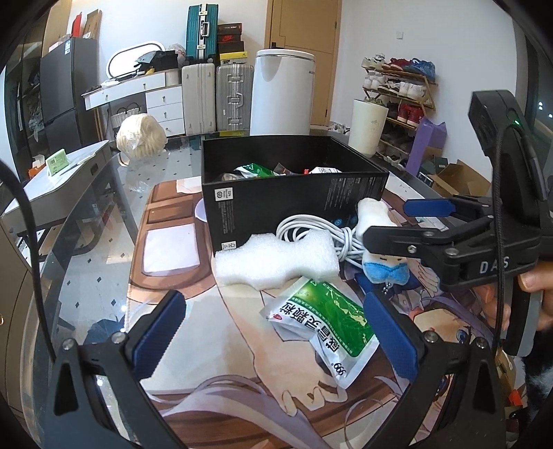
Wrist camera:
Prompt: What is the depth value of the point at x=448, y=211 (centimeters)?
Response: 15.3 cm.

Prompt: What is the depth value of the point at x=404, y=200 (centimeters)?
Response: 29.9 cm.

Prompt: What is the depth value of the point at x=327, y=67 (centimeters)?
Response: 201.8 cm.

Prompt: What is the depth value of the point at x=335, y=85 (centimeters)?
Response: 218.5 cm.

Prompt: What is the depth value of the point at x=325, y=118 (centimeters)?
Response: 250.0 cm.

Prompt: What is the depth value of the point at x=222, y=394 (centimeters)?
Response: 9.8 cm.

